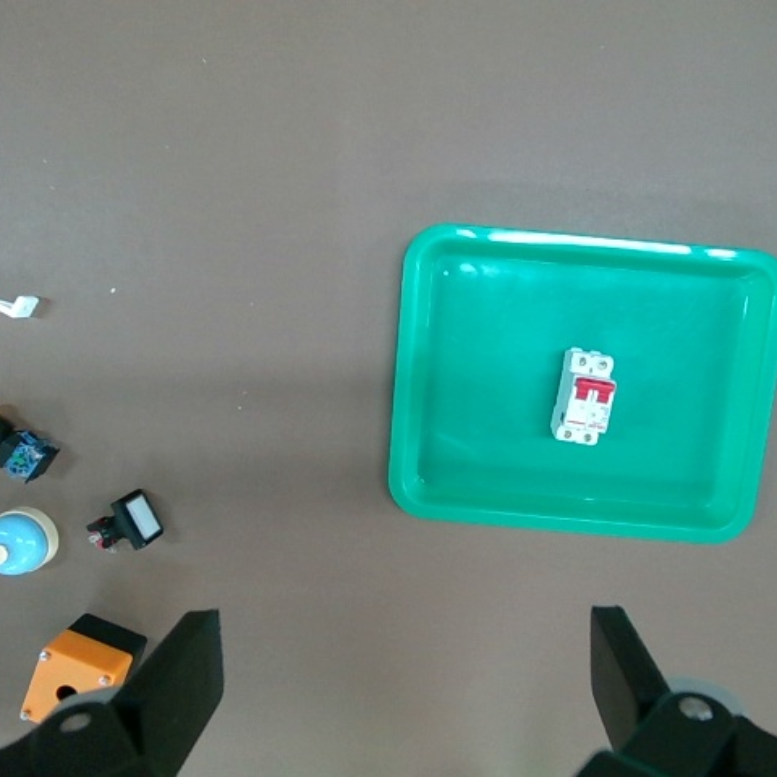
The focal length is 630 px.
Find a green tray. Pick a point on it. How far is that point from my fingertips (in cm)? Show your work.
Where the fingertips would meet: at (406, 619), depth ≈ 16.4 cm
Green tray: at (573, 518), depth ≈ 56.7 cm
Forward = object depth - fingertip depth = 56.7 - 16.4 = 40.3 cm
Right of the fingertips ≈ 12.5 cm
Down from the fingertips ≈ 5.6 cm
Total distance = √(forward² + right² + down²) = √(40.3² + 12.5² + 5.6²) = 42.6 cm
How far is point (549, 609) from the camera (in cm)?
61.0
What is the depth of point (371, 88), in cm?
54.0
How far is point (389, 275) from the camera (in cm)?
56.5
